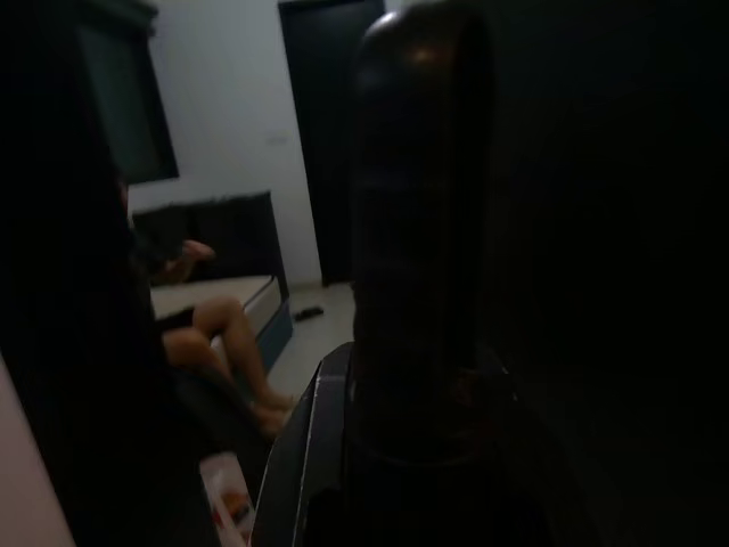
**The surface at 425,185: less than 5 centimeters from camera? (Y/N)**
N

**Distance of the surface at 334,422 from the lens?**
6.9 centimeters

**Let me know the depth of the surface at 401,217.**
6.8 centimeters

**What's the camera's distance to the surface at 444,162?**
6.2 centimeters

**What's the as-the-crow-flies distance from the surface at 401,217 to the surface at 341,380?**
2.8 centimeters

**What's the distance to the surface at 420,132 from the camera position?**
6.2 centimeters

